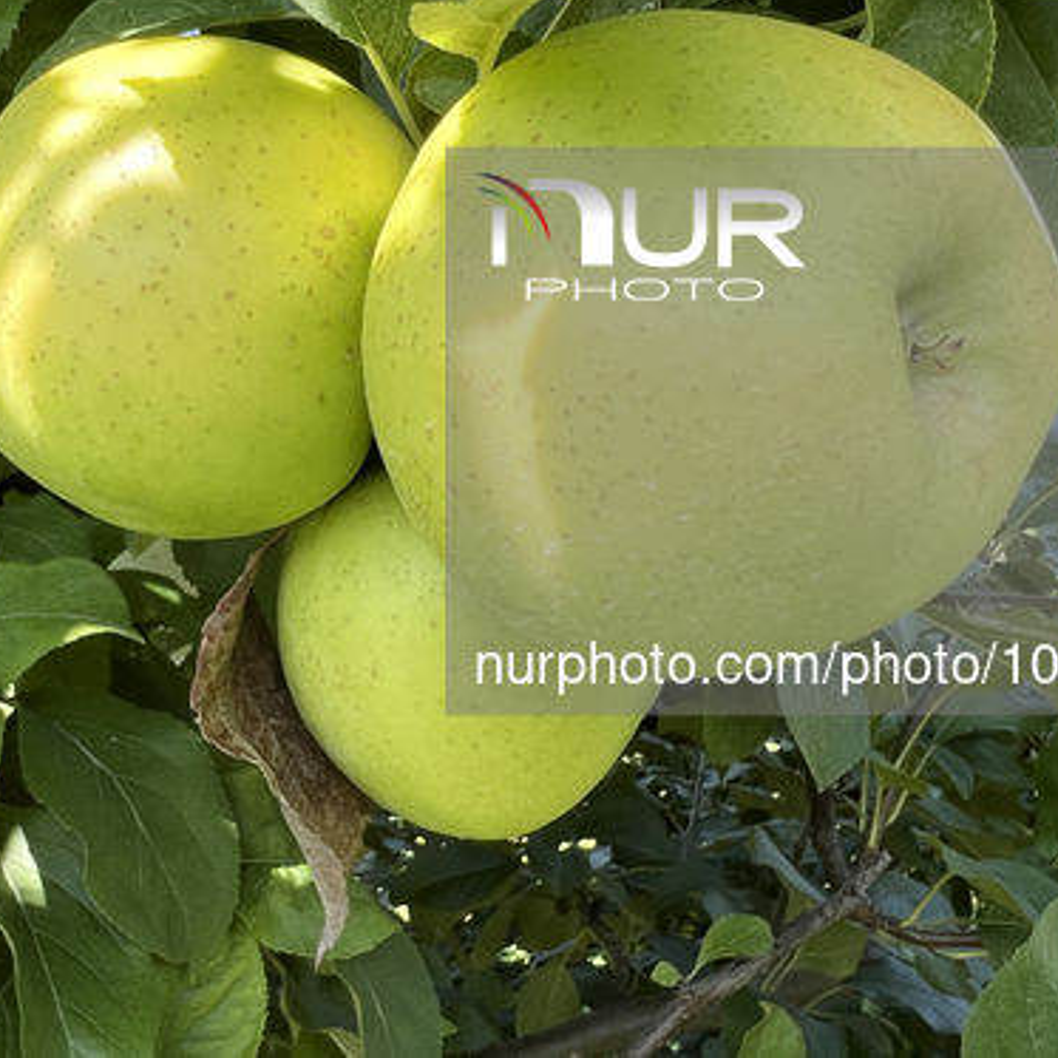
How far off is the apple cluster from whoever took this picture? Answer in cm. 25.6
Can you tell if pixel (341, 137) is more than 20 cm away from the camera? Yes
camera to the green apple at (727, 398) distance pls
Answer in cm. 22.2
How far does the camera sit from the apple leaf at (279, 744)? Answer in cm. 29.9
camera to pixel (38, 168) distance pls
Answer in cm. 25.9
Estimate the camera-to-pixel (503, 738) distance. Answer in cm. 28.1
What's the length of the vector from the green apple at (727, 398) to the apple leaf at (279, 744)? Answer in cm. 10.7
